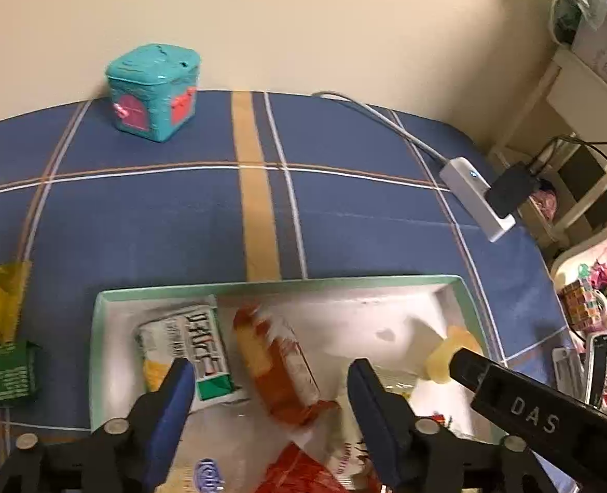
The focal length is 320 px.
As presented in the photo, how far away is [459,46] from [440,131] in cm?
15.7

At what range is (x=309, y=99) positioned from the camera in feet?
1.37

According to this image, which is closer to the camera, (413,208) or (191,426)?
(191,426)

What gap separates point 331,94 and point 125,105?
0.920ft

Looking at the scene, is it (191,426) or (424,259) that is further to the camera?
(424,259)

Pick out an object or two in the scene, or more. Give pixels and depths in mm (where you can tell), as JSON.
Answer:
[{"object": "teal toy box", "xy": [154, 91], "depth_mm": 244}, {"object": "orange cake bar", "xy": [281, 368], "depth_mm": 175}, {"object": "jelly cup", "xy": [447, 353]}, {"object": "tray", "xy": [97, 342], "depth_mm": 157}]

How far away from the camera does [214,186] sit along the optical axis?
0.914ft

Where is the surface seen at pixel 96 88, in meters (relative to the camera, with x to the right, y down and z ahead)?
(-0.259, -0.218, 0.314)

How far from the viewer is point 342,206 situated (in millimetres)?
306

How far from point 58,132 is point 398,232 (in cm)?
39.9

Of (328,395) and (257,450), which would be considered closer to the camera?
(257,450)

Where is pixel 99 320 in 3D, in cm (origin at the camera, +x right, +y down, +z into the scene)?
(-12.5, 4.3, 16.3)

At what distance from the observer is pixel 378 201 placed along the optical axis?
32.7 cm

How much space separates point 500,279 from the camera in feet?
1.07

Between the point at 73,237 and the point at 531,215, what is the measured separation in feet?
2.11

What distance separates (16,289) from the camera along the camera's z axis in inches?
6.18

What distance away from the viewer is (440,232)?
333mm

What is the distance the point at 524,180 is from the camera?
301 millimetres
